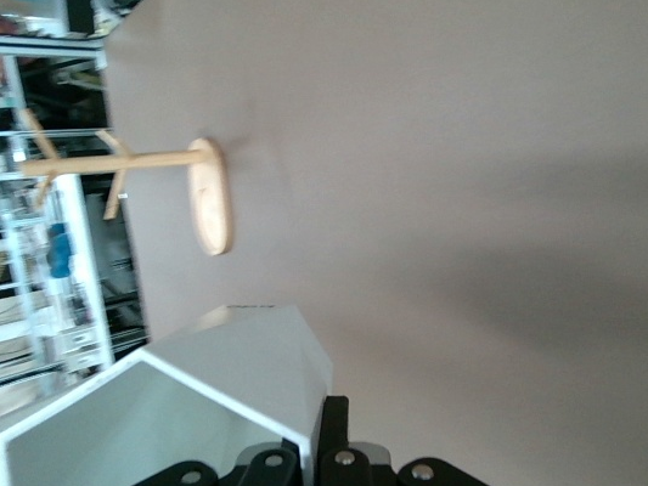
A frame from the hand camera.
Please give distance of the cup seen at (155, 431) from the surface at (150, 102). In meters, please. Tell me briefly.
Approximately 1.132 meters.
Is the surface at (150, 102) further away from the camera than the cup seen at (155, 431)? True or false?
True
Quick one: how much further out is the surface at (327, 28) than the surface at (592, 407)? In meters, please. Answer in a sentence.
It's 0.196 meters farther away.
